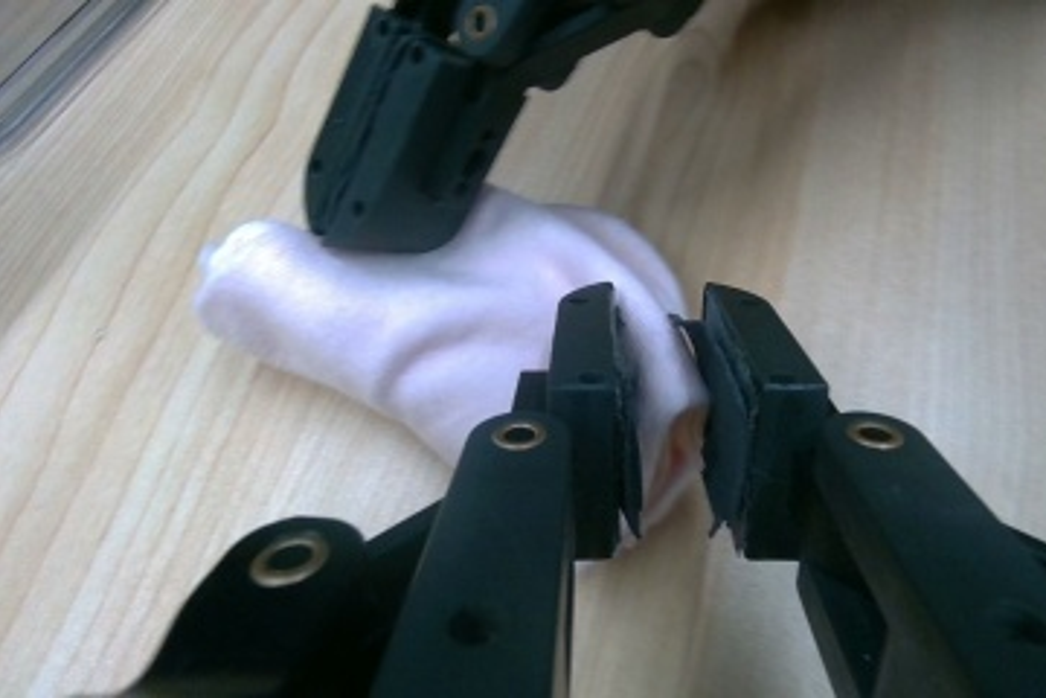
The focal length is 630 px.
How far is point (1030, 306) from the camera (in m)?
0.132
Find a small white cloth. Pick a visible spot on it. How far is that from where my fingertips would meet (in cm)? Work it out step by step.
Where the fingertips would meet: pixel (669, 360), depth ≈ 11.2 cm
Small white cloth: pixel (414, 330), depth ≈ 10.6 cm
Forward = object depth - fingertip depth = 10.6 - 11.2 = -0.6 cm
Right of the fingertips ≈ -4.3 cm
Down from the fingertips ≈ -0.5 cm
Total distance = sqrt(forward^2 + right^2 + down^2) = sqrt((-0.6)^2 + (-4.3)^2 + (-0.5)^2) = 4.4 cm
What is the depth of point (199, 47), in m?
0.197
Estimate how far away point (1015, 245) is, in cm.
13.9
